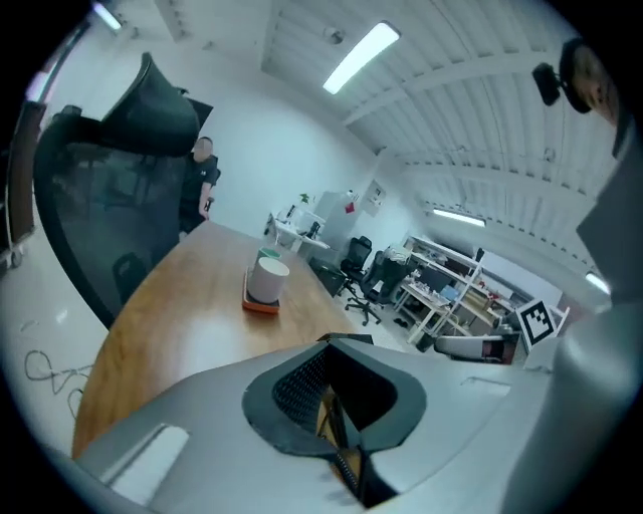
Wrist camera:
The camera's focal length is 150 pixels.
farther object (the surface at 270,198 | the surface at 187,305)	surface at 270,198
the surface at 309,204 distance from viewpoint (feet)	8
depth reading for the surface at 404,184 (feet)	9
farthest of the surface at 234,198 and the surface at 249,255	surface at 234,198
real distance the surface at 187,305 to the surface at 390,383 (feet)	1
